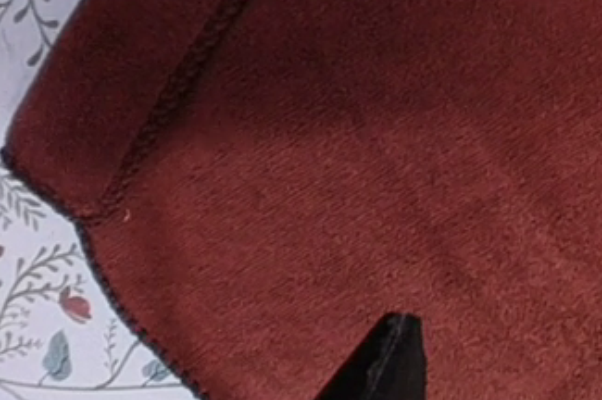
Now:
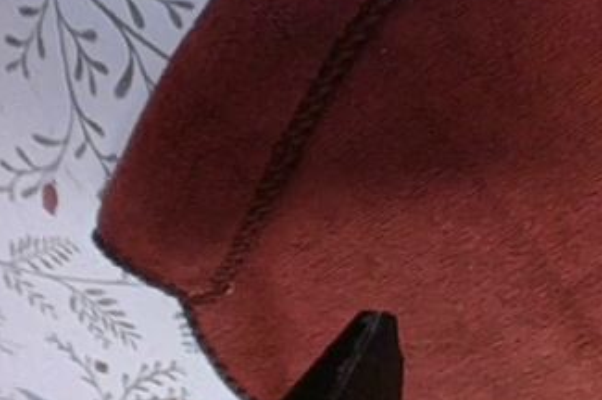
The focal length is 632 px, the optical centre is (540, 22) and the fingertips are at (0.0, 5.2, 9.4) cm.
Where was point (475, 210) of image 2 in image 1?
[354, 147]
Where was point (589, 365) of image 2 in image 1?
[456, 303]
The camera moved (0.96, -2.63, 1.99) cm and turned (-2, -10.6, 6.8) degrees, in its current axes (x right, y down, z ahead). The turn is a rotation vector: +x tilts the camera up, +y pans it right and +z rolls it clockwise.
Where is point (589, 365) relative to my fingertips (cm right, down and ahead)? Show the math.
Match in image 1: (456, 303)
Lens distortion: too large to triangulate
Depth by eye ≈ 14.8 cm
Right of the camera ≈ 1.3 cm
Down from the camera ≈ 8.9 cm
Offset = (right, down, depth) - fingertips = (1.3, 8.9, 14.8) - (0.0, 5.2, 9.4) = (1.3, 3.7, 5.4) cm
Would the fingertips close on that exact spot? no
